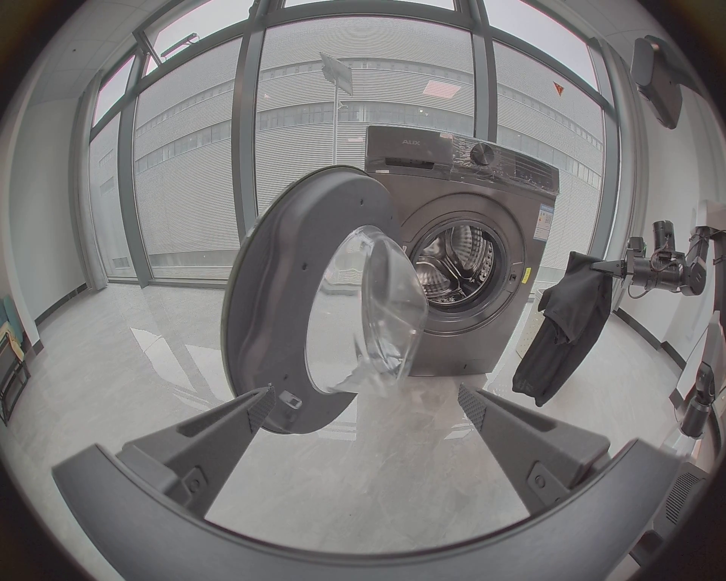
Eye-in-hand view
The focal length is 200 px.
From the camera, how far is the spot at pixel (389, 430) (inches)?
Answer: about 22.1 in
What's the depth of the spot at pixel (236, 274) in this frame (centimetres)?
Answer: about 14.6 cm
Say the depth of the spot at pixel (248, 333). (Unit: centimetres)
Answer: about 16.5 cm
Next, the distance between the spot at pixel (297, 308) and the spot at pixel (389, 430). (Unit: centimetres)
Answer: about 60.1 cm
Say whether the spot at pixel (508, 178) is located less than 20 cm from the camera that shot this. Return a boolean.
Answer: false
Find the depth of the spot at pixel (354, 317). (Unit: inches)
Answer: about 8.9 in
